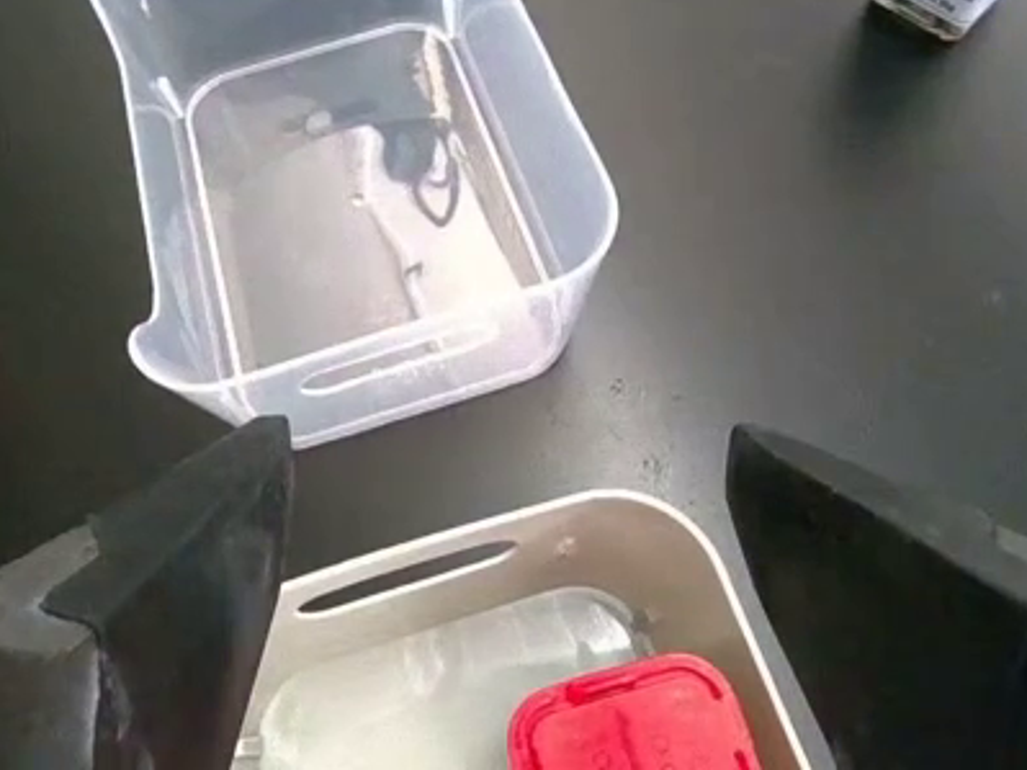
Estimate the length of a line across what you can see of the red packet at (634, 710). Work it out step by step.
Actual size ≈ 4.7 cm
Edges: (516, 710), (742, 710)
Size in pixels = 742 − 516 = 226 px
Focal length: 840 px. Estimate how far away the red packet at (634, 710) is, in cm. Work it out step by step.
Distance = focal length × actual size / size in pixels = 840 × 4.7 / 226 = 17.5 cm
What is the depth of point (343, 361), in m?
0.222
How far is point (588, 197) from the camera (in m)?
0.249
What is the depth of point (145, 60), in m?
0.329
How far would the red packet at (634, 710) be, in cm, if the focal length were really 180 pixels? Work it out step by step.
Distance = focal length × actual size / size in pixels = 180 × 4.7 / 226 = 3.7 cm
